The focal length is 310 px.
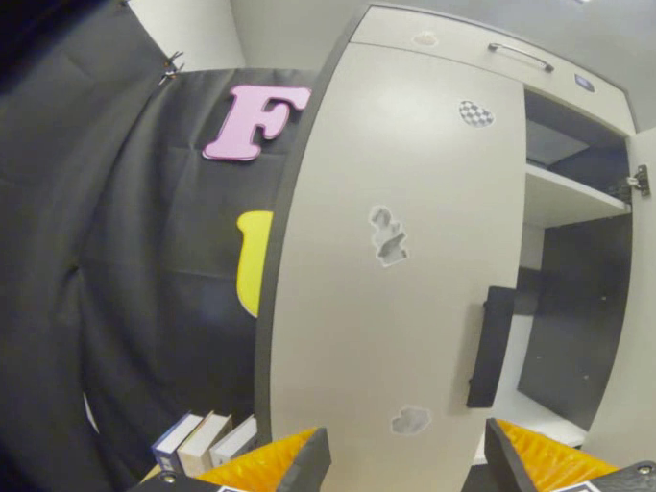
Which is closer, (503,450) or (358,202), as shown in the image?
(503,450)

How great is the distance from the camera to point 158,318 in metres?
0.792

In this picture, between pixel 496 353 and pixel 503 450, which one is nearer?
pixel 503 450

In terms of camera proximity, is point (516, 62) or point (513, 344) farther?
point (513, 344)

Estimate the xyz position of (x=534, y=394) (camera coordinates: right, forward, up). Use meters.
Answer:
(0.468, 0.519, -0.397)

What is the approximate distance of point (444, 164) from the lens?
32.4 cm

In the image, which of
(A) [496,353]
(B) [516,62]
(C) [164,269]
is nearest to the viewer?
(A) [496,353]

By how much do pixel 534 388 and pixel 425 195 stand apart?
613mm

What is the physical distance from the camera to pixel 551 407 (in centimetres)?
44.2

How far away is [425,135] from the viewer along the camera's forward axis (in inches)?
12.90

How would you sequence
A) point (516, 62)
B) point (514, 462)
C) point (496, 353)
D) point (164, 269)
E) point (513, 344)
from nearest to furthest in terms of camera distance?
point (514, 462)
point (496, 353)
point (516, 62)
point (513, 344)
point (164, 269)

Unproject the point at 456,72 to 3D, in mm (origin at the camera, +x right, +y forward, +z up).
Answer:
(155, 335, 280)

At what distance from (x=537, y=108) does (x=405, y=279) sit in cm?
40.6

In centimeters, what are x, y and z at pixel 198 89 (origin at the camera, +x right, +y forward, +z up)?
(-52.8, 93.9, 66.0)

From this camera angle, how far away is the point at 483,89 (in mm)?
332

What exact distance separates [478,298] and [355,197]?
189 mm

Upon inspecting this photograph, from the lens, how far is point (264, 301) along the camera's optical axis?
0.319m

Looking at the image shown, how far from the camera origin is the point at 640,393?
22.8 centimetres

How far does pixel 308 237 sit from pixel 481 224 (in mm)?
195

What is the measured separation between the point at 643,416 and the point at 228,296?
38.37 inches

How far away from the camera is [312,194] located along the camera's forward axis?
1.066 feet

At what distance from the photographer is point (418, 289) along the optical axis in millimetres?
314

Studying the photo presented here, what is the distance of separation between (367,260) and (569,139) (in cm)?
53.1
